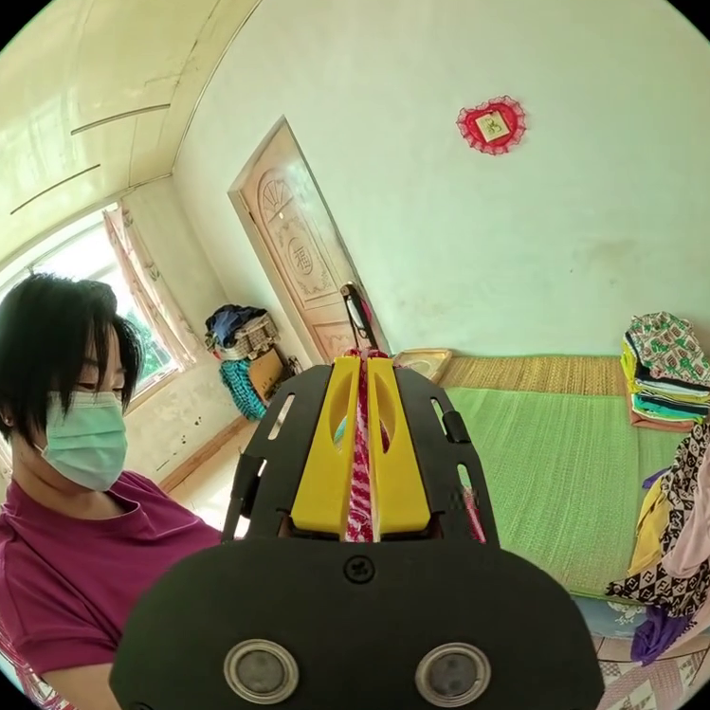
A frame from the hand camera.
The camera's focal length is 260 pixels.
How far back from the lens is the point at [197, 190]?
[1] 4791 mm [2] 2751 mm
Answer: 2
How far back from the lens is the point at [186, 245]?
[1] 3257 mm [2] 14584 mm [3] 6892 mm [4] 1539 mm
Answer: 1
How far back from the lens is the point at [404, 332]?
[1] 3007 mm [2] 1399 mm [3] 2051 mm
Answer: 3
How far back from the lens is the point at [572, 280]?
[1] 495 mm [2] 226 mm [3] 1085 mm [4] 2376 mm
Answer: 3
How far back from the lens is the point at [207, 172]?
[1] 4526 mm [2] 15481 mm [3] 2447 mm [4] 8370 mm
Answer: 3
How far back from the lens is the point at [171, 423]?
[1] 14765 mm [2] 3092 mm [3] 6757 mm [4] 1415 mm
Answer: 2
